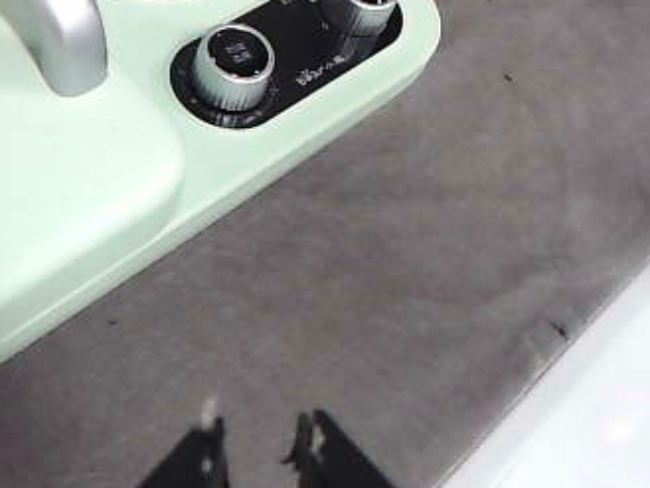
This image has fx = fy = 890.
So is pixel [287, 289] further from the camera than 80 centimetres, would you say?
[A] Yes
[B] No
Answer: B
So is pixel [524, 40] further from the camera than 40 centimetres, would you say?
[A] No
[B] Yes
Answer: B
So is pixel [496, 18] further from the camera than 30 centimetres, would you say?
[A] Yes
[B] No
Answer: A
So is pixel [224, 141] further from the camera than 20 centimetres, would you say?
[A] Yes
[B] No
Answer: A
